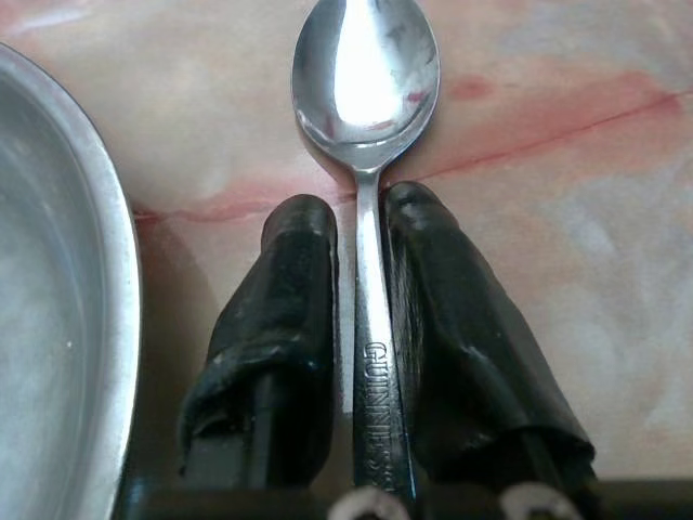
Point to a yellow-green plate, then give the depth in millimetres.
no yellow-green plate in view
Give me the direct distance from the spot at pixel (520, 222) to the spot at pixel (661, 115). (in millimetres) No need to be exact.
53mm
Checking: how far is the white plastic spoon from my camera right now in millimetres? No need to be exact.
can't see any white plastic spoon
